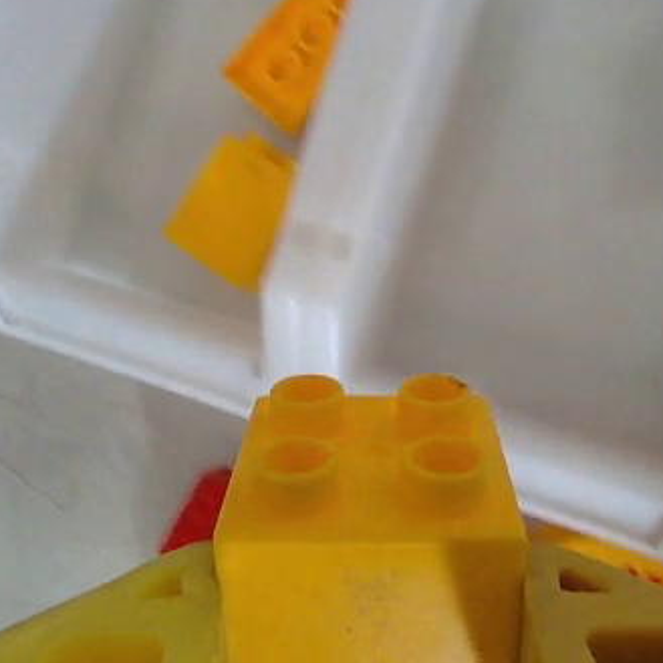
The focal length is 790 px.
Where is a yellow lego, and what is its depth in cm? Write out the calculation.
Pixel: (367, 539)
Endpoints: (220, 576), (522, 576)
Apparent size = 522 - 220 = 302 px
Physical size ≈ 2.9 cm
Depth = focal length × physical size / apparent size = 790 × 2.9 / 302 = 7.6 cm
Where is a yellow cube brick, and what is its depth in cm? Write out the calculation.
Pixel: (224, 222)
Endpoints: (205, 267), (276, 150)
Apparent size = √((276 - 205)² + (267 - 150)²) = 137 px
Physical size ≈ 4.3 cm
Depth = focal length × physical size / apparent size = 790 × 4.3 / 137 = 24.8 cm
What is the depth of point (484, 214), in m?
0.26
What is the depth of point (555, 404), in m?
0.26
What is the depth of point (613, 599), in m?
0.07
